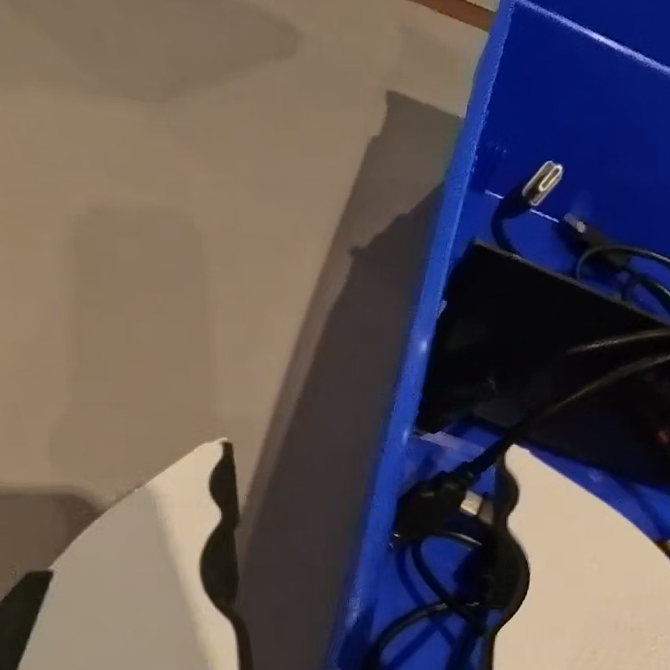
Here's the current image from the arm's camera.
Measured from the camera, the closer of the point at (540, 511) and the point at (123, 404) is the point at (540, 511).
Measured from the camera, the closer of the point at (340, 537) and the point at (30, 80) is the point at (340, 537).
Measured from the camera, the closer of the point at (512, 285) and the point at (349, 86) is the point at (512, 285).
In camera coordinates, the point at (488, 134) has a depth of 31.1 cm.
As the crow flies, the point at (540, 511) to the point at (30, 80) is 28.9 cm.
